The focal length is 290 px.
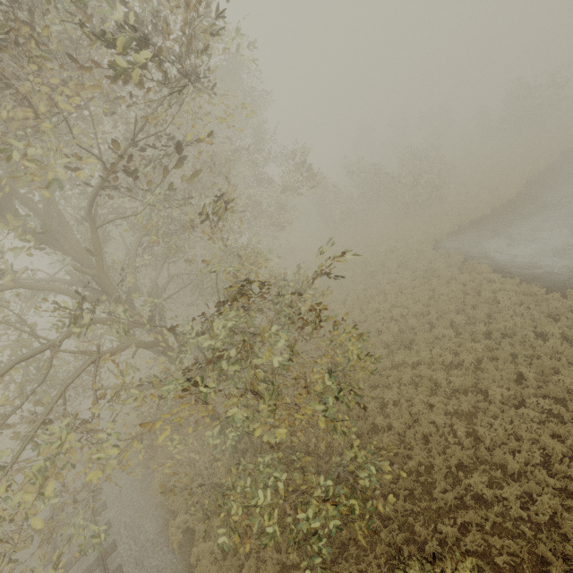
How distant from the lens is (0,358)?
3497cm

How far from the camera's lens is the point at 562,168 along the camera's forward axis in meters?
23.2

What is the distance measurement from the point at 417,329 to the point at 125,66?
1481cm

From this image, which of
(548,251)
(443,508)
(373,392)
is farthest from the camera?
(548,251)

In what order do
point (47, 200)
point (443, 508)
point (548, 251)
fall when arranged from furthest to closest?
point (548, 251), point (443, 508), point (47, 200)

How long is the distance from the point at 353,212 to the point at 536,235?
14.6 metres

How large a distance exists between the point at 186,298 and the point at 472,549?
18011 mm

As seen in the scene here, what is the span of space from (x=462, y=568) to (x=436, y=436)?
17.4 ft

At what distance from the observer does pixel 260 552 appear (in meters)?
9.41

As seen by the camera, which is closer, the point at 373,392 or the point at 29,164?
the point at 29,164

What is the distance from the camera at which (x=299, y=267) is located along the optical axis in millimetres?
13031

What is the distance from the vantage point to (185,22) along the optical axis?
398 cm

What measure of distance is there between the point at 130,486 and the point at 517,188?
104 feet

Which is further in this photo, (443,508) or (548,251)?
(548,251)

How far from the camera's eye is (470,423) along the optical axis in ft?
33.8

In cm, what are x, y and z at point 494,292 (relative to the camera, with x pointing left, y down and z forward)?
(-1078, 30, 1484)

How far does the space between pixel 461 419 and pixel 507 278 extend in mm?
8588

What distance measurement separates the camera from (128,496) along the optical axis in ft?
40.6

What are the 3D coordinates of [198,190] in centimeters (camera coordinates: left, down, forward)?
(358, -391, 1163)

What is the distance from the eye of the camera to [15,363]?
581 centimetres

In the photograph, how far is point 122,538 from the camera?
1082 centimetres

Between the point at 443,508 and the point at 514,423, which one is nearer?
the point at 443,508
